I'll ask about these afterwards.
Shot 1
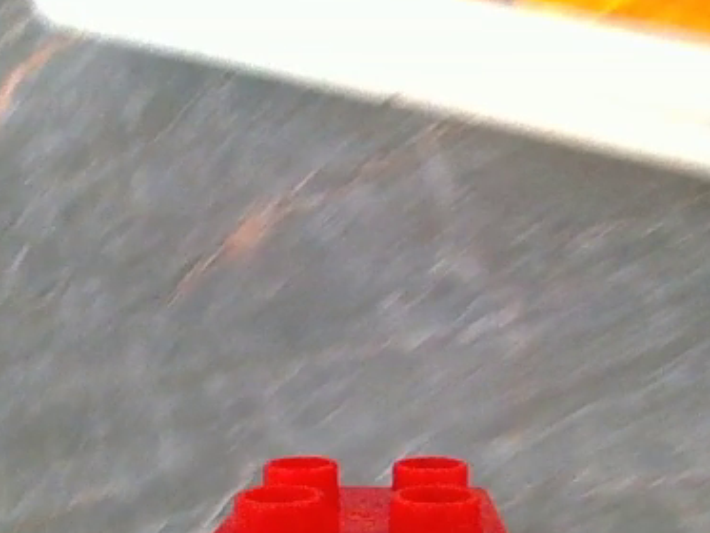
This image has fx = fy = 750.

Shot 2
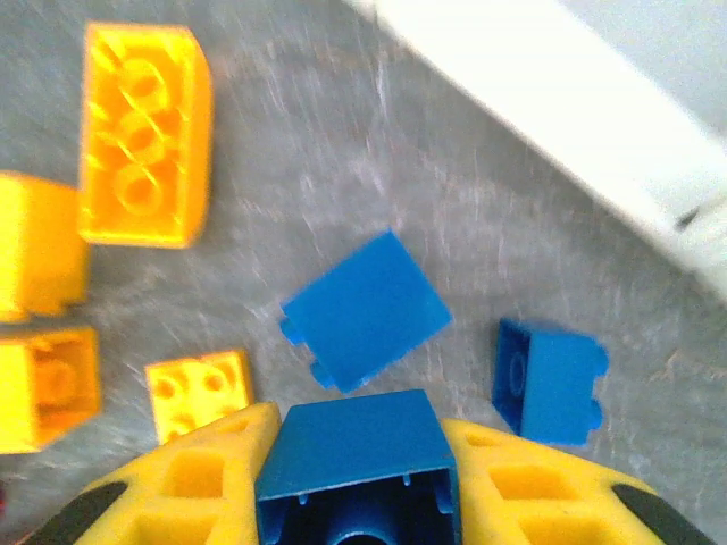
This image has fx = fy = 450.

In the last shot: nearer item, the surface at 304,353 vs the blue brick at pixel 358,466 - The blue brick at pixel 358,466.
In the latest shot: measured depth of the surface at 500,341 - 15.5cm.
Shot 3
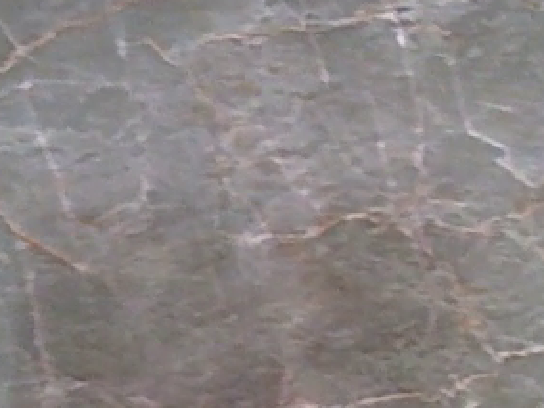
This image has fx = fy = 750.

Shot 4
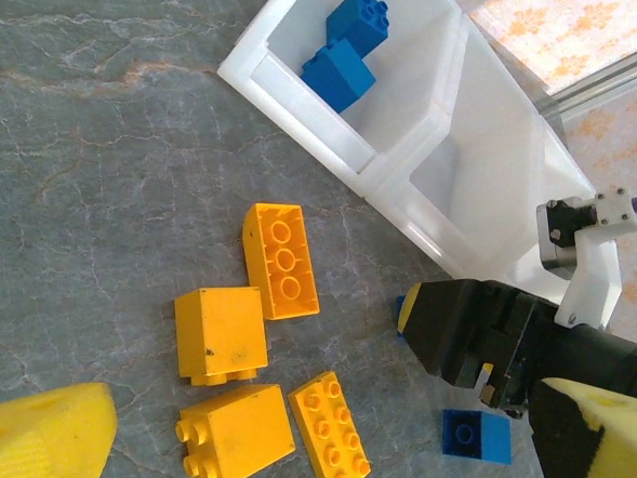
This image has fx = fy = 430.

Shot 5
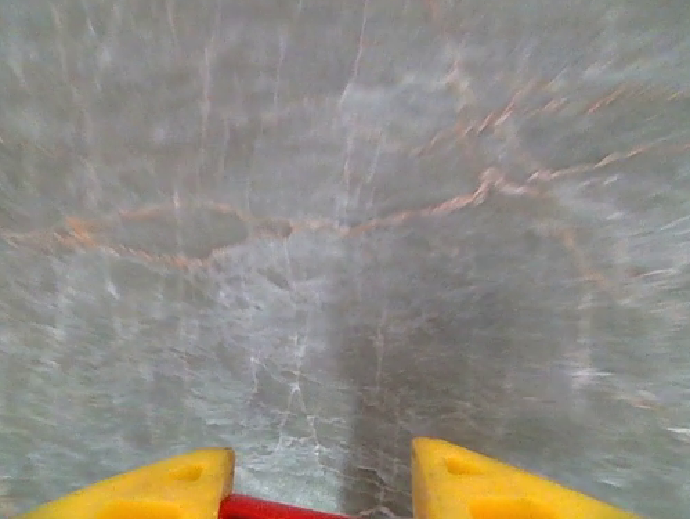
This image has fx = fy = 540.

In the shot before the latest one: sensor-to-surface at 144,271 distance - 20.7cm.
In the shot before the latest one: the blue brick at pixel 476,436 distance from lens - 30.0cm.
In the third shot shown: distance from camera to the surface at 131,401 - 11.2cm.
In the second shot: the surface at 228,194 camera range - 15.7cm.
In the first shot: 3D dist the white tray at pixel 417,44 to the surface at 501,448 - 10.8cm.
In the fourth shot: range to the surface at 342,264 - 29.4cm.
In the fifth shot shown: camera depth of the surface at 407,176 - 14.7cm.
